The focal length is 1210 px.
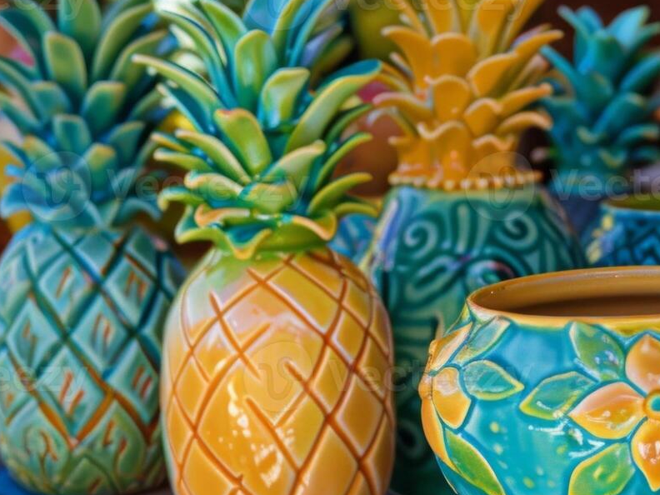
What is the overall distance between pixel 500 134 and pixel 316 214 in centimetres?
18

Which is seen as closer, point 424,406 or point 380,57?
point 424,406

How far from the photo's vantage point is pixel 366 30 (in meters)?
1.33

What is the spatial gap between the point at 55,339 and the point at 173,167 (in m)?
0.38

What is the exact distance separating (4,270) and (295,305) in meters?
0.29

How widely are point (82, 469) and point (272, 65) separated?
0.36 metres

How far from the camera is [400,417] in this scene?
0.93m

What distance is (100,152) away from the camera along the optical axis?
3.20ft

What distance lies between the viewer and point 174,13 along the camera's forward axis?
2.83 feet

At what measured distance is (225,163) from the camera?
0.85 metres

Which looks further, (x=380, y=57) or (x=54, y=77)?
(x=380, y=57)

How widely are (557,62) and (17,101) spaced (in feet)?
1.59

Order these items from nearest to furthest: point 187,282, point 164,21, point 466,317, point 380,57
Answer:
point 466,317
point 187,282
point 164,21
point 380,57

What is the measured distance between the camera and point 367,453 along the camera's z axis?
33.2 inches

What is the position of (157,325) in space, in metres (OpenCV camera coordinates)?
(-0.14, 0.06, 0.99)

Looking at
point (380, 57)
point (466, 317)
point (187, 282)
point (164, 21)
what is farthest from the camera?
point (380, 57)

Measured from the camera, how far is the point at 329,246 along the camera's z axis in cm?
90

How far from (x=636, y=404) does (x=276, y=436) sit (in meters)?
0.27

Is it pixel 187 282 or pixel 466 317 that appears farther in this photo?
pixel 187 282

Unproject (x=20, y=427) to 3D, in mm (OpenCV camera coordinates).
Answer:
(-241, 141, 988)

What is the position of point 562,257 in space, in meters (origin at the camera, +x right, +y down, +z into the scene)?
(0.18, 0.01, 0.94)

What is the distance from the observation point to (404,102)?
37.7 inches

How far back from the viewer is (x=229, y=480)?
2.70 feet
